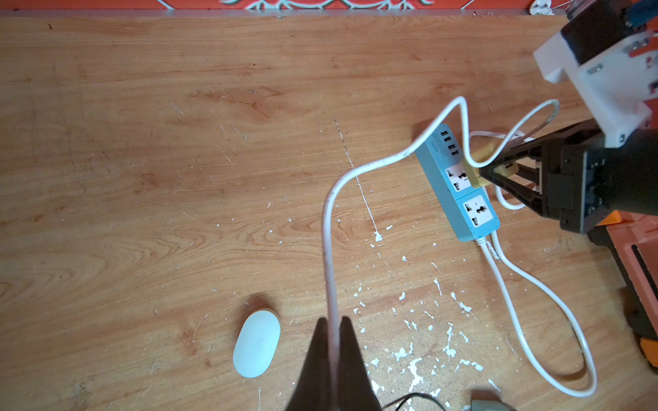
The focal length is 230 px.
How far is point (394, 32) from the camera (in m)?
0.418
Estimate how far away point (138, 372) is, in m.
0.238
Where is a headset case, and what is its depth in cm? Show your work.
Pixel: (257, 343)
Opposite edges: (238, 336), (275, 350)
Span in pixels = sqrt((275 - 238)**2 + (350 - 336)**2) = 40 px
Actual span ~ 4.1 cm
Depth = focal length * actual span / span in pixels = 230 * 4.1 / 40 = 23.6 cm
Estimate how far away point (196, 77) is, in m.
0.334
